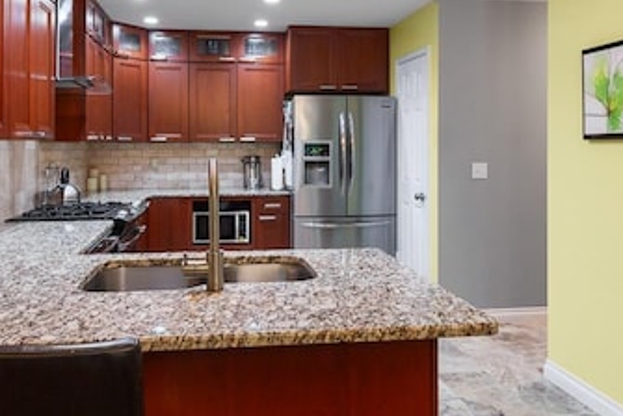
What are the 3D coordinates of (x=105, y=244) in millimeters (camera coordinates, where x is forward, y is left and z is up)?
(2855, 1050, -180)

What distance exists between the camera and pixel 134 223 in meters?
3.77

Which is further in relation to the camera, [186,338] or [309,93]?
[309,93]

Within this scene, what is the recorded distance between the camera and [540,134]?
4.34 metres

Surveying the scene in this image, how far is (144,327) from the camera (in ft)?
4.05

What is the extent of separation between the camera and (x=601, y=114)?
2.77m

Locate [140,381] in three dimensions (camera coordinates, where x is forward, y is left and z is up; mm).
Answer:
(952, 284, -283)

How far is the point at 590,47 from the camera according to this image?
9.36ft

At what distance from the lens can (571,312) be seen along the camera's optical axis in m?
3.14

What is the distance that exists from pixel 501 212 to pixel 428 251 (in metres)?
0.59

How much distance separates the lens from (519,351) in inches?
148

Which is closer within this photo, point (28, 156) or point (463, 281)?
point (28, 156)

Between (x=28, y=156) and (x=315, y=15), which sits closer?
(x=28, y=156)

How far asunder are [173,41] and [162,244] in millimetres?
1847

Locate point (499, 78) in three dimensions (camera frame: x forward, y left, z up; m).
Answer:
(4.24, -1.36, 0.95)

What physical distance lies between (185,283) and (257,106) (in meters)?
3.53

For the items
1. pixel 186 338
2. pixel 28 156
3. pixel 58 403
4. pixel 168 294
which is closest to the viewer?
pixel 58 403

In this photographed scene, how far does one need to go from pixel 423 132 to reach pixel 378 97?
0.71 meters

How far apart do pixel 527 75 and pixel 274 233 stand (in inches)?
93.9

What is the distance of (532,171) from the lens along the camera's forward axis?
14.3 ft

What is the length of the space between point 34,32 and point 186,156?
2966 mm

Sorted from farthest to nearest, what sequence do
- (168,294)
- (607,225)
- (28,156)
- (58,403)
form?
(28,156) → (607,225) → (168,294) → (58,403)

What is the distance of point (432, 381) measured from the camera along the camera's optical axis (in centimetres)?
150
